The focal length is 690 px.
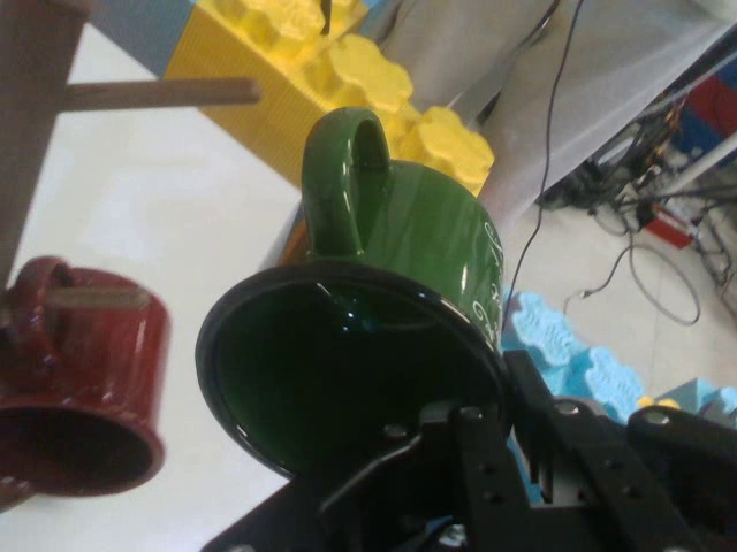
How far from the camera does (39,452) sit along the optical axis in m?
0.371

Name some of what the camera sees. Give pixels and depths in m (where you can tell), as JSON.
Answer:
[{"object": "red mug", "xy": [82, 380], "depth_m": 0.318}, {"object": "green mug", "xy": [392, 298]}]

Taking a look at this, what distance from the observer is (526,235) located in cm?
183.4

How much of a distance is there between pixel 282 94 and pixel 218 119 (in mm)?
101

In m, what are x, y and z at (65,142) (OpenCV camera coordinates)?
(-0.231, -0.101, 0.532)

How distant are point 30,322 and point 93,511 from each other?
15.3cm

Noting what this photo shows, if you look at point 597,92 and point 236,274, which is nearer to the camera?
point 236,274

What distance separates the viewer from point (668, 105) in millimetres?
1943

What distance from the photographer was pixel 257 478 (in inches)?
18.53

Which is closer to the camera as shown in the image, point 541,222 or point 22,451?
point 22,451

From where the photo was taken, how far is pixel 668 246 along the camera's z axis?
7.368ft

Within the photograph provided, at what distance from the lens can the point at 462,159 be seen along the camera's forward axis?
92.1 cm

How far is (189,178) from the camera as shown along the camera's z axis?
579 millimetres

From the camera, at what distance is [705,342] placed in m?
2.056

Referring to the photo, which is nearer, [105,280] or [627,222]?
[105,280]

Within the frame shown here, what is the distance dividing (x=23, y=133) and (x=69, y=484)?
0.710 feet

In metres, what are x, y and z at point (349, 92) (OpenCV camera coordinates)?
(-0.026, -0.230, 0.879)

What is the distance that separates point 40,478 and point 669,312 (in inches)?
77.40
